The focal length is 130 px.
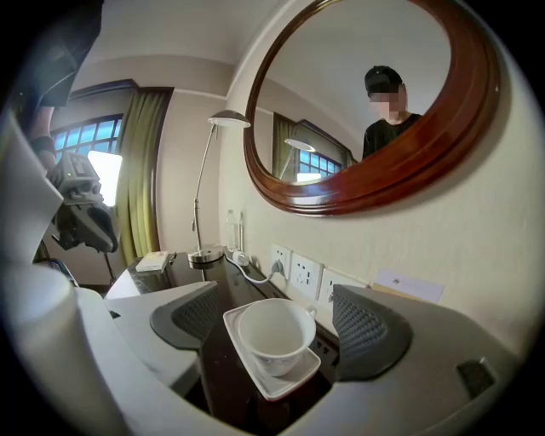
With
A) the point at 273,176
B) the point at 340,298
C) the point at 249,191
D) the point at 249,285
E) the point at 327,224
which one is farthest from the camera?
the point at 249,191

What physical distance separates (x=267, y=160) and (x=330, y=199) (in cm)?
27.5

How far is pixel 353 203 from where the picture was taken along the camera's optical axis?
165 millimetres

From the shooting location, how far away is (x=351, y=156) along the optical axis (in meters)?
0.171

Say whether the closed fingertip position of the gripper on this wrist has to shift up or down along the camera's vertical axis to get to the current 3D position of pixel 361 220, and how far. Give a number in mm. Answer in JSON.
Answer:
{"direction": "up", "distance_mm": 53}

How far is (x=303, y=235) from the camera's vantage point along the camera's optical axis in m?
0.286

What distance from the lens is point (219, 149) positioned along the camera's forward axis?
3.679 feet

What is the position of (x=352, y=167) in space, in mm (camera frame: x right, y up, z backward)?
(116, 79, -164)

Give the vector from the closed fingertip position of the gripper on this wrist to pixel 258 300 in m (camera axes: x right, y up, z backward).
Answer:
(-0.038, -0.169, -0.217)

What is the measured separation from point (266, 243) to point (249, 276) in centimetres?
13.8

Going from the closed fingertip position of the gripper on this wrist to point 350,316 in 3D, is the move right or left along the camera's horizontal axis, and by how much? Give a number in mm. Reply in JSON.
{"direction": "right", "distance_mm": 51}

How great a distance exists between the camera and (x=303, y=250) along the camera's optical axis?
0.288m

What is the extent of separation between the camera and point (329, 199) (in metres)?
0.200

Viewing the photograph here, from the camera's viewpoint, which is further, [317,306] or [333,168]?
[317,306]

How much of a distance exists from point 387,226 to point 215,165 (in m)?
1.347

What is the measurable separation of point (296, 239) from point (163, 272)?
520 millimetres

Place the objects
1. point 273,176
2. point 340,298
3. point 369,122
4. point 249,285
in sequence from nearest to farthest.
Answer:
point 340,298 → point 369,122 → point 273,176 → point 249,285

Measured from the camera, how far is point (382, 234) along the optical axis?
0.492ft

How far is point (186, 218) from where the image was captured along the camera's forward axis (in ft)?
3.418

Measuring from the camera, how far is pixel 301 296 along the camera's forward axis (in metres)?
0.290

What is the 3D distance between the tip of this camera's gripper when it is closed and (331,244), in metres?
0.164

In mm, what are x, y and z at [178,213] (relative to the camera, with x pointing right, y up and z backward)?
(-865, 66, -996)

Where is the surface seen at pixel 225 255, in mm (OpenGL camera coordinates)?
(-244, -174, -599)

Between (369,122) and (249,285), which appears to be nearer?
(369,122)

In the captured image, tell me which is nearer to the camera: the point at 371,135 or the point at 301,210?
the point at 371,135

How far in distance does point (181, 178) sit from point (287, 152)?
43.97 inches

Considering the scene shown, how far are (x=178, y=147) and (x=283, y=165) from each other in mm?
1201
